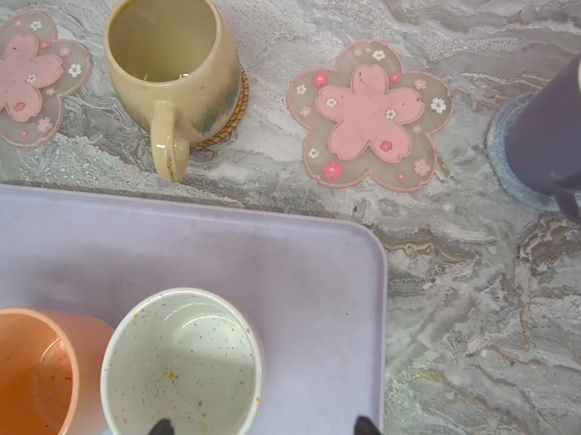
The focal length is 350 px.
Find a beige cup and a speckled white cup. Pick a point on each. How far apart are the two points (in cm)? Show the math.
Beige cup: at (174, 65), depth ~ 30.1 cm
Speckled white cup: at (181, 369), depth ~ 27.3 cm
Offset across the image ~ 23.7 cm
Depth offset = 30.1 - 27.3 = 2.8 cm
Distance = sqrt(offset across the image**2 + depth offset**2) = sqrt(23.7**2 + 2.8**2) = 23.9 cm
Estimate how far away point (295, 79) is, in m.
0.34
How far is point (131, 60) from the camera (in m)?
0.27
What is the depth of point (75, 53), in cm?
36.1
